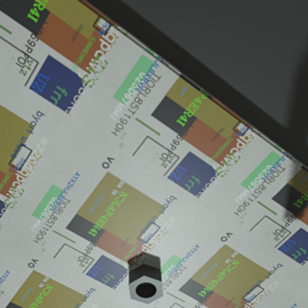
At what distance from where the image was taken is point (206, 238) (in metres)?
0.124

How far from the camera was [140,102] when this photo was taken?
0.332ft

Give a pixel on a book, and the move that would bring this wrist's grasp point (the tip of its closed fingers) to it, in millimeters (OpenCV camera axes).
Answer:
(114, 176), offset (-12, -38, 11)

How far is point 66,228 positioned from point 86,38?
0.224 feet

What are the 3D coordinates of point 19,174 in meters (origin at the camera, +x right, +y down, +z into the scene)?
(-0.047, 0.007, 0.109)

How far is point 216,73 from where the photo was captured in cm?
10.8

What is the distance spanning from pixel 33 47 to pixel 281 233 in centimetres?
10.9

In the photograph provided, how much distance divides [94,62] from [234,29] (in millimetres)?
46

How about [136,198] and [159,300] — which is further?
[159,300]

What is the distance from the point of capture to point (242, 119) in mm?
106

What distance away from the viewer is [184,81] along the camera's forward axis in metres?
0.099

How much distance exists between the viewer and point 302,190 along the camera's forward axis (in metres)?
0.117

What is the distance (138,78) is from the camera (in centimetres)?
9.8

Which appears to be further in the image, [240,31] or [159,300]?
[159,300]

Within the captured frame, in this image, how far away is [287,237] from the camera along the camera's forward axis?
125mm

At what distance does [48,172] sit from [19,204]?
0.017 meters

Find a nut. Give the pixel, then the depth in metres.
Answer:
(145, 290), 0.129 metres

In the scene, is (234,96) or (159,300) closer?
(234,96)

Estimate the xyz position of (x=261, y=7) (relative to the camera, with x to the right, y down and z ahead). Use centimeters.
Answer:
(3.3, -4.5, 10.1)
